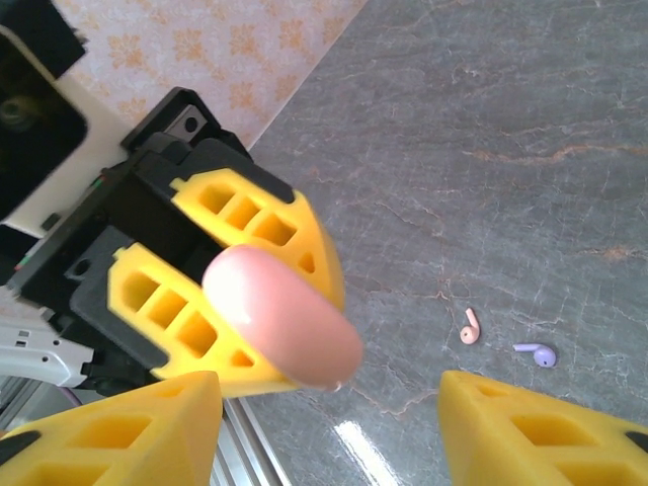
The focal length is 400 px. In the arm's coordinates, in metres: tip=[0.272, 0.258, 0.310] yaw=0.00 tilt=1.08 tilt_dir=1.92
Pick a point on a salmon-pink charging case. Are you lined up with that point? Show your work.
Salmon-pink charging case: pixel (277, 313)
Spot straight below the gripper: (333, 389)
Error right in the picture ≈ -0.007 m
Error up in the picture ≈ 0.016 m
Picture right, in the arm's axes = (cos(yaw), sin(yaw)) = (cos(0.00), sin(0.00)) = (1.000, 0.000)
Picture up, in the arm's axes = (-sin(yaw), cos(yaw)) = (0.000, 1.000)
Move = error right × picture right + error up × picture up = -0.007 × (1.000, 0.000) + 0.016 × (0.000, 1.000) = (-0.007, 0.016) m
Target = tip + move = (0.272, 0.258) + (-0.007, 0.016) = (0.265, 0.274) m
Distance to move = √((-0.007)² + 0.016²) = 0.017 m
Lined up (within 0.02 m)? 0.017 < 0.02, so yes
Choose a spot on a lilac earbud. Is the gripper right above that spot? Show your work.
Lilac earbud: pixel (543, 354)
Spot straight below the gripper: (333, 389)
Error right in the picture ≈ 0.024 m
Error up in the picture ≈ 0.063 m
Picture right, in the arm's axes = (cos(yaw), sin(yaw)) = (cos(0.00), sin(0.00)) = (1.000, 0.000)
Picture up, in the arm's axes = (-sin(yaw), cos(yaw)) = (0.000, 1.000)
Move = error right × picture right + error up × picture up = 0.024 × (1.000, 0.000) + 0.063 × (0.000, 1.000) = (0.024, 0.063) m
Target = tip + move = (0.272, 0.258) + (0.024, 0.063) = (0.296, 0.321) m
Distance to move = √(0.024² + 0.063²) = 0.067 m
Lined up (within 0.02 m)? 0.067 ≥ 0.02, so no
